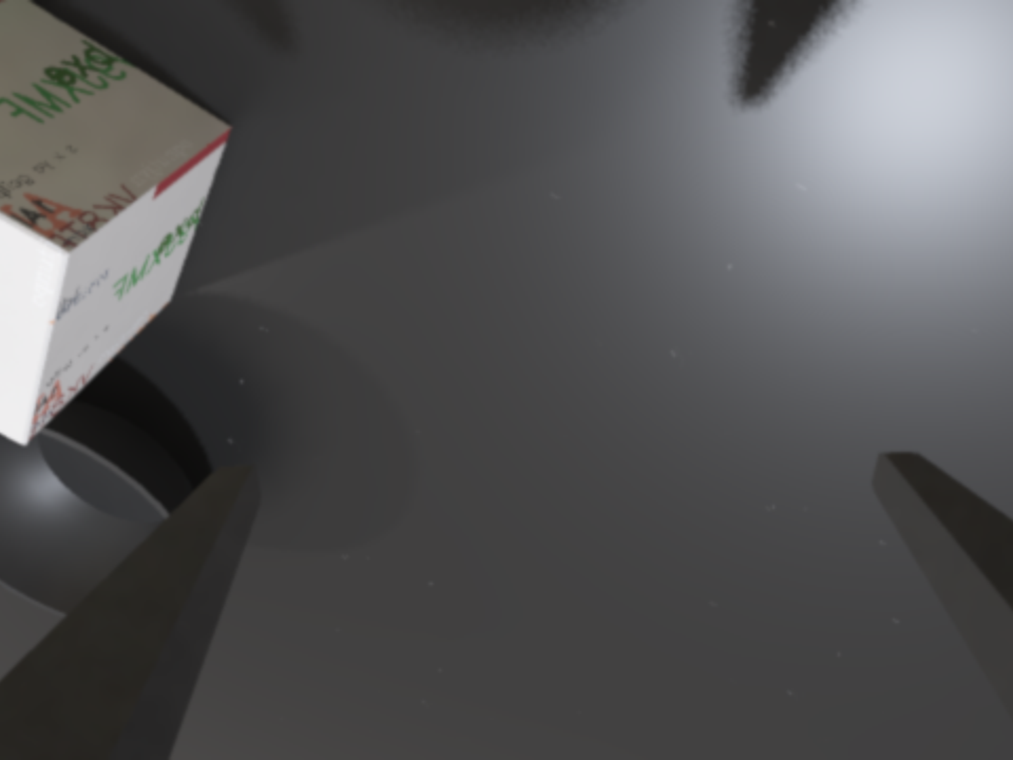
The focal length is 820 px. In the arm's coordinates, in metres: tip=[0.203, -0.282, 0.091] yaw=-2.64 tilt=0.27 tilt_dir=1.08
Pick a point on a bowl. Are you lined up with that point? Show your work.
Bowl: at (45, 497)
Spot straight below the gripper: (627, 195)
Offset right in the image ≈ -0.232 m
Offset up in the image ≈ -0.152 m
Image right, in the arm's axes = (cos(yaw), sin(yaw)) = (cos(-2.64), sin(-2.64)) = (-0.877, -0.481)
Image up, in the arm's axes = (-sin(yaw), cos(yaw)) = (0.481, -0.877)
Move = offset right * image right + offset up * image up = -0.232 * (-0.877, -0.481) + (-0.152) * (0.481, -0.877) = (0.130, 0.245) m
Target = tip + move = (0.203, -0.282) + (0.130, 0.245) = (0.333, -0.037) m
Distance to move = sqrt(0.130^2 + 0.245^2) = 0.277 m
Lined up (within 0.02 m)? 0.277 >= 0.02, so no
